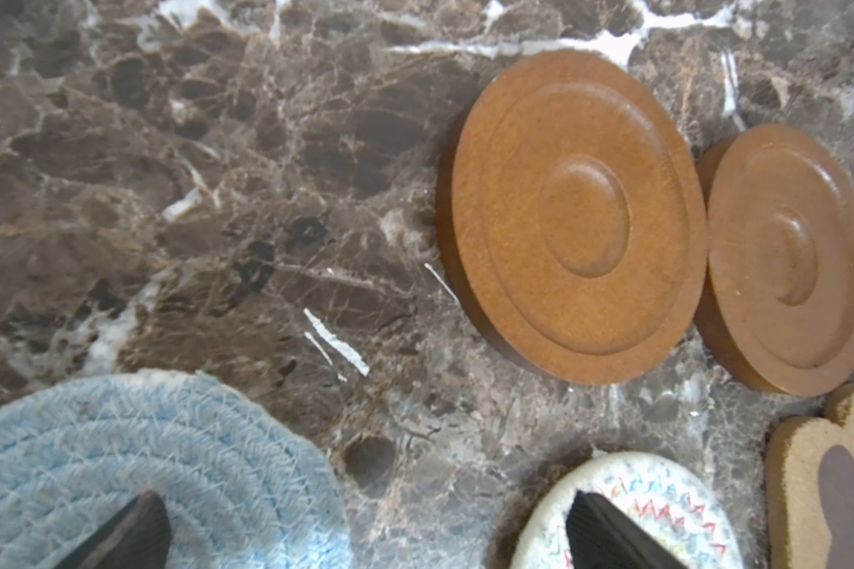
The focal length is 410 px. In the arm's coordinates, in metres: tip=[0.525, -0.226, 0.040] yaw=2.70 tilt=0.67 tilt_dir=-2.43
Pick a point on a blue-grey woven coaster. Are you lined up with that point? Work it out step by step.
Blue-grey woven coaster: at (2, 501)
Where the gripper would land if lowered vertically: (345, 495)
Error right in the image ~ -0.077 m
Error up in the image ~ 0.007 m
Image right, in the arm's axes = (cos(yaw), sin(yaw)) = (cos(2.70), sin(2.70)) = (-0.904, 0.427)
Image up, in the arm's axes = (-sin(yaw), cos(yaw)) = (-0.427, -0.904)
Move = error right * image right + error up * image up = -0.077 * (-0.904, 0.427) + 0.007 * (-0.427, -0.904) = (0.067, -0.039) m
Goal = tip + move = (0.525, -0.226) + (0.067, -0.039) = (0.592, -0.265) m
Length of the move = sqrt(0.067**2 + (-0.039)**2) = 0.078 m
Lined up (within 0.02 m)? 0.078 >= 0.02, so no
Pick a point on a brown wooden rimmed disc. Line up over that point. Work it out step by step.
Brown wooden rimmed disc: at (570, 209)
Where the gripper would land if lowered vertically: (345, 495)
Error right in the image ~ 0.081 m
Error up in the image ~ 0.083 m
Image right, in the arm's axes = (cos(yaw), sin(yaw)) = (cos(2.70), sin(2.70)) = (-0.904, 0.427)
Image up, in the arm's axes = (-sin(yaw), cos(yaw)) = (-0.427, -0.904)
Move = error right * image right + error up * image up = 0.081 * (-0.904, 0.427) + 0.083 * (-0.427, -0.904) = (-0.109, -0.040) m
Goal = tip + move = (0.525, -0.226) + (-0.109, -0.040) = (0.416, -0.266) m
Length of the move = sqrt((-0.109)**2 + (-0.040)**2) = 0.116 m
Lined up before moving (within 0.02 m)? 0.116 >= 0.02, so no
